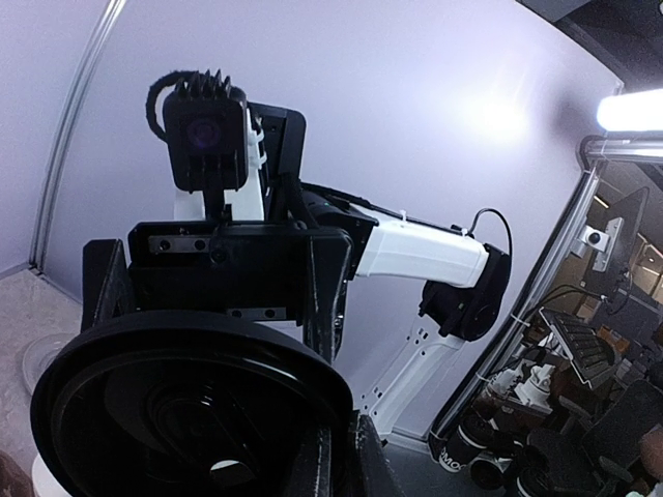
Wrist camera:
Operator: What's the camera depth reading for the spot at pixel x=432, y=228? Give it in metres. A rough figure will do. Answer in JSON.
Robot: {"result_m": 0.36}
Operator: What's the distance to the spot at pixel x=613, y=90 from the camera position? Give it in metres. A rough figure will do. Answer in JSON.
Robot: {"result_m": 0.56}
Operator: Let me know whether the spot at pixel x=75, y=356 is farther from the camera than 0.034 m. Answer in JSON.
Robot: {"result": true}
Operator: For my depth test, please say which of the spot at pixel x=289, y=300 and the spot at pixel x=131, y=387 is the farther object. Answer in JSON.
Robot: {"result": "spot at pixel x=289, y=300"}
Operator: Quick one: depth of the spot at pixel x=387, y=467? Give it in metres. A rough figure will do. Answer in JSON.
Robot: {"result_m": 0.07}
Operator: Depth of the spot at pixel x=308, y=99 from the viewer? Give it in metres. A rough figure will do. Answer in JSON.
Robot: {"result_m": 0.60}
